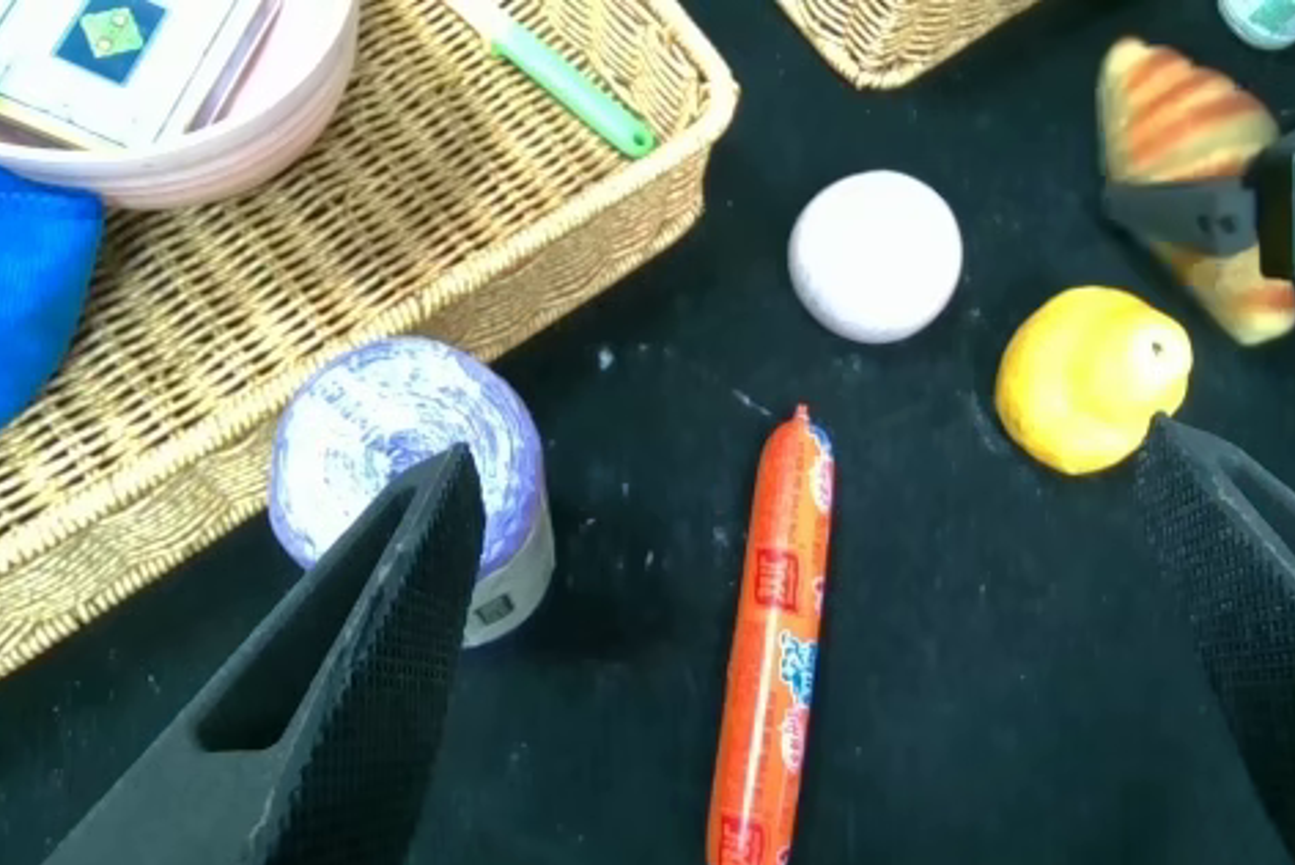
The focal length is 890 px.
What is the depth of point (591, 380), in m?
0.34
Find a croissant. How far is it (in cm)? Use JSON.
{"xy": [1189, 127], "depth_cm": 38.0}
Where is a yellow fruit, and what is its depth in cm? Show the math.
Pixel: (1098, 355)
Opposite edges: (1021, 445), (1155, 311)
Size in the image = √((1155 - 1021)² + (445 - 311)²) = 190 px
True size ≈ 7.1 cm
Depth = focal length · true size / size in the image = 890 · 7.1 / 190 = 33.3 cm
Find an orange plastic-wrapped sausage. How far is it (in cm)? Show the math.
Pixel: (769, 687)
Opposite edges: (730, 657), (812, 668)
Size in the image = √((812 - 730)² + (668 - 657)²) = 83 px
True size ≈ 2.8 cm
Depth = focal length · true size / size in the image = 890 · 2.8 / 83 = 30.0 cm
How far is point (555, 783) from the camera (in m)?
0.30
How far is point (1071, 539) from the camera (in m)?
0.36
